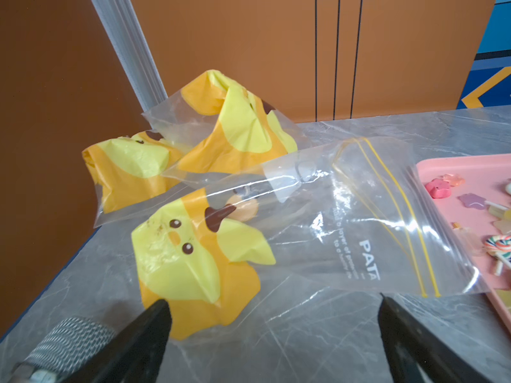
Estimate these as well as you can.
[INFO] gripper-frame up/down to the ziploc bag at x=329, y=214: 1.9 centimeters up
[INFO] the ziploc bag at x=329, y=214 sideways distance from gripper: 3.2 centimeters to the right
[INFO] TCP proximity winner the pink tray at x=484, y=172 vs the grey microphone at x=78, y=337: the grey microphone
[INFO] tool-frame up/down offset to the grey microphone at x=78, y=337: 5.3 centimeters down
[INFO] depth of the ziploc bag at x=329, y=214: 12.5 centimeters
